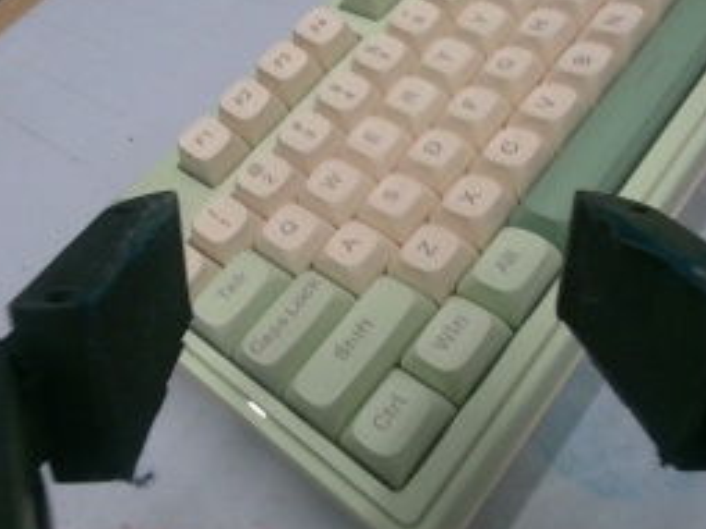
> Which way, left or right, should the keyboard near (516, 70) be dragged across the image to reach the Ctrl key near (405, 414)?
left
> Looking at the gripper camera image, is the Ctrl key near (405, 414) wider than 3.6 cm? Answer yes or no.
no
> To get the green spacebar near (618, 131) over to the Ctrl key near (405, 414), would it have to go right or left in the image?
left
> In the image, is the Ctrl key near (405, 414) down or up with respect to the green spacebar near (618, 131)?
down
> vertically in the picture, does the Ctrl key near (405, 414) go down or up to reach the keyboard near (516, 70)?
up
